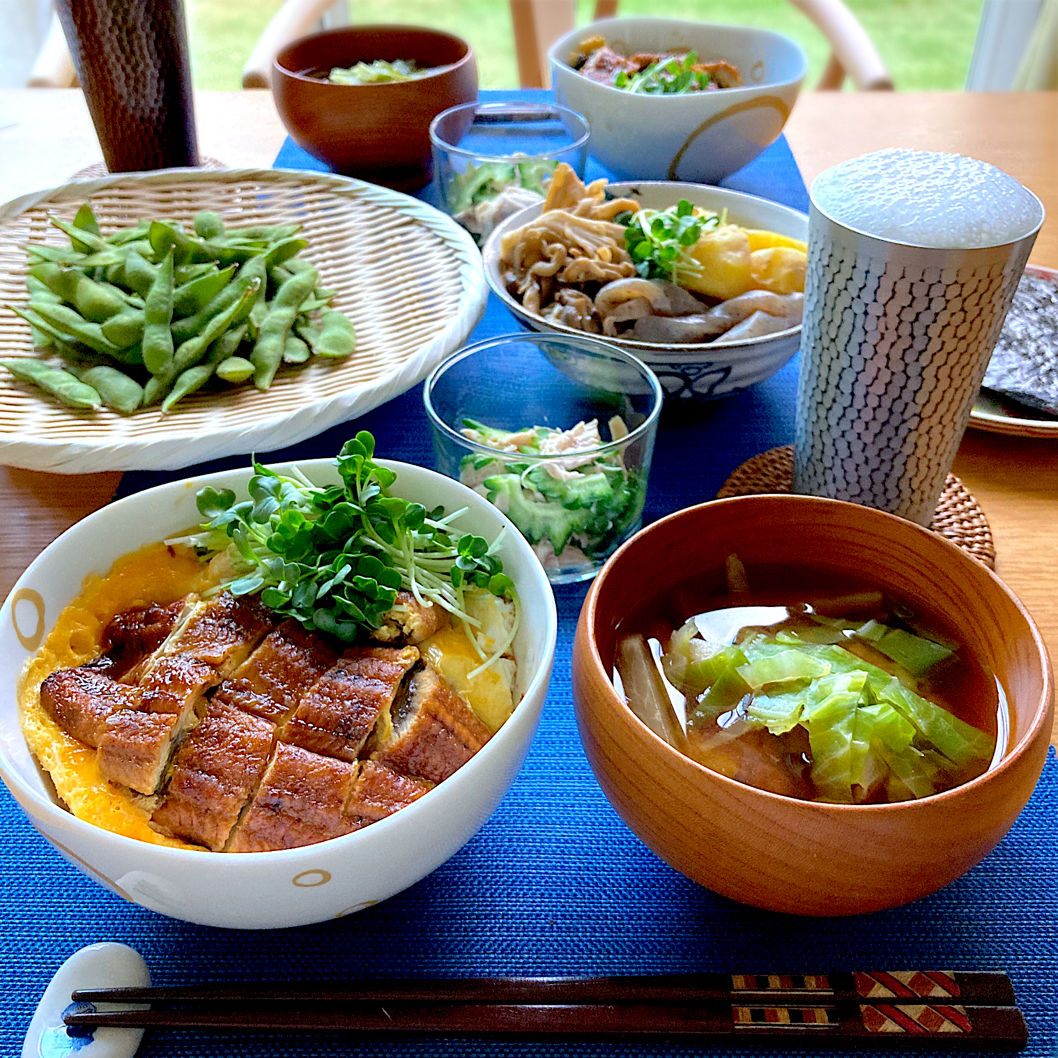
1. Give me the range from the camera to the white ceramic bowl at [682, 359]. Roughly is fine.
The white ceramic bowl at [682, 359] sits about 52 centimeters away.
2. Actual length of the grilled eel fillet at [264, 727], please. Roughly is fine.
12 centimeters or so.
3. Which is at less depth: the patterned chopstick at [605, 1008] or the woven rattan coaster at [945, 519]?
Should be the patterned chopstick.
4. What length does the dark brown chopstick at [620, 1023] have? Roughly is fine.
I make the dark brown chopstick at [620, 1023] about 24 centimeters.
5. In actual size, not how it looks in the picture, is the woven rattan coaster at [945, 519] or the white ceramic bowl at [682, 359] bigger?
Probably the white ceramic bowl.
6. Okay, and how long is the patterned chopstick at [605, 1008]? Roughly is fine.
It measures roughly 24 centimeters.
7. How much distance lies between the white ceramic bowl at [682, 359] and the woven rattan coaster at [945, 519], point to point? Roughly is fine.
Close to 11 centimeters.
